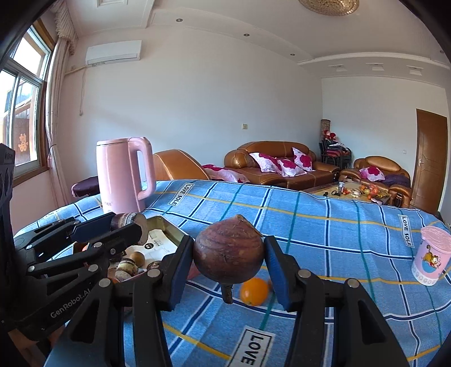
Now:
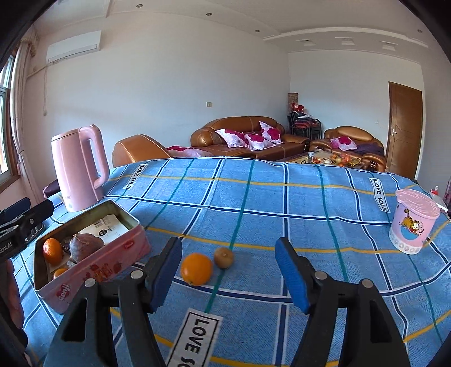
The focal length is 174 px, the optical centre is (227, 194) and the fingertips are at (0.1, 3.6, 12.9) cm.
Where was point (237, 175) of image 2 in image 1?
[284, 206]
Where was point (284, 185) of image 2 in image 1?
[326, 219]
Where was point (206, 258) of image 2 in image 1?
[263, 282]
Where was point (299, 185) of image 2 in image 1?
[339, 220]
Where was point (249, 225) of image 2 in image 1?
[296, 254]
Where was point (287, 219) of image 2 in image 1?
[328, 251]
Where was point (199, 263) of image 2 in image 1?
[257, 287]
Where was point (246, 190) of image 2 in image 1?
[292, 221]
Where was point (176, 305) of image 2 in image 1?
[233, 322]
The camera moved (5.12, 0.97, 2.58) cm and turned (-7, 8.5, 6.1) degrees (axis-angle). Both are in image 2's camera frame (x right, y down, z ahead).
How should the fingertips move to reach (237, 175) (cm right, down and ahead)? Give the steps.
Match in image 1: (284, 206)
Lens distortion: too large to triangulate
Depth by eye: about 37.5 cm
Right of the camera = (x - centre x) * depth / focal length = (237 - 227) * 37.5 / 174 = 2.2 cm
Down from the camera = (y - centre y) * depth / focal length = (175 - 194) * 37.5 / 174 = -4.1 cm
From the fingertips = (right, down, depth) - fingertips = (2.2, -4.1, 37.5) - (0.1, 3.6, 12.9) = (2.1, -7.7, 24.6) cm
Is that point where the fingertips would close? no
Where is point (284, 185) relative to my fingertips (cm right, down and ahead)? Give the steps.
Match in image 1: (326, 219)
Lens distortion: too large to triangulate
Depth by eye: about 33.7 cm
Right of the camera: about 11.6 cm
Down from the camera: about -1.7 cm
From the fingertips = (right, down, depth) - fingertips = (11.6, -1.7, 33.7) - (0.1, 3.6, 12.9) = (11.5, -5.3, 20.8) cm
Is that point where the fingertips would close? no
